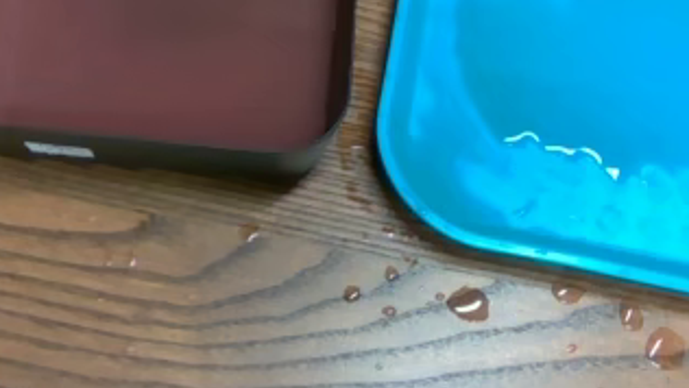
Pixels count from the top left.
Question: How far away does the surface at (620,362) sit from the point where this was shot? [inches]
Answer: That's 10.0 inches.

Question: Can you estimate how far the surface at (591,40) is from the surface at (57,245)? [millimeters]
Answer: approx 231 millimeters

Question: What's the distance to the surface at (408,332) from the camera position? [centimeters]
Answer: 25.6 centimeters.

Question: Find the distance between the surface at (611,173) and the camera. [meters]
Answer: About 0.280 meters.

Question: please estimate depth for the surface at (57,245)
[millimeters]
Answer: The surface at (57,245) sits about 261 millimeters away.

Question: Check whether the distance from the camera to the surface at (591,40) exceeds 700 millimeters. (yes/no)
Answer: no

